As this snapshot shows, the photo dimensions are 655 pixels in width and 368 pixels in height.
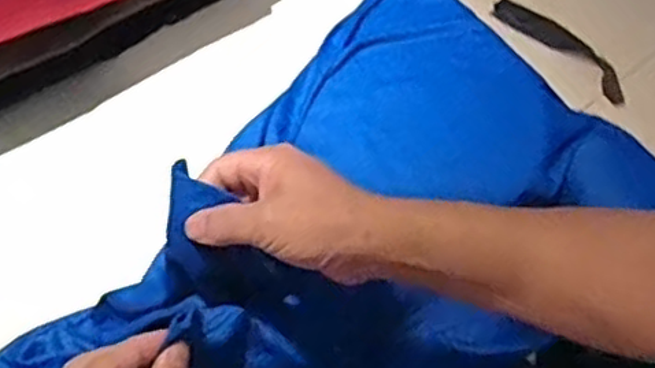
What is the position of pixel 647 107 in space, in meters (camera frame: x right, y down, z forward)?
(0.567, -0.135, 1.321)

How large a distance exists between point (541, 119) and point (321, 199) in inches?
10.55

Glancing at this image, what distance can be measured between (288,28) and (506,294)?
0.37 m

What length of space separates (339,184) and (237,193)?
0.07m

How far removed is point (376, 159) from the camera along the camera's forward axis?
2.176 ft

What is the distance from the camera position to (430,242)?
0.46 meters

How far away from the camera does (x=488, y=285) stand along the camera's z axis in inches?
18.09

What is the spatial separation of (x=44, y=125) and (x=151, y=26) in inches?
5.07

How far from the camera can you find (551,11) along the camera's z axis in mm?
1375

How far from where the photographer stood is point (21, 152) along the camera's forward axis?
2.384 feet

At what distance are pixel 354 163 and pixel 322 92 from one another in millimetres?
69

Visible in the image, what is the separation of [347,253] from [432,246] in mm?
52

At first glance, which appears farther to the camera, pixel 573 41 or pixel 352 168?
pixel 573 41

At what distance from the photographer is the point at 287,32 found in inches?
28.45

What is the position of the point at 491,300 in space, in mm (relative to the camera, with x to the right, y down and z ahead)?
(100, 69, 470)

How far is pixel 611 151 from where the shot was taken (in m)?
0.66

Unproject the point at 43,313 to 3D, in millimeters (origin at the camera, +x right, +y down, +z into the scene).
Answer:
(-209, 95, 629)

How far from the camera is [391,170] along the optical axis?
2.165ft

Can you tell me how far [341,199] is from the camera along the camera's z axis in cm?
48.8
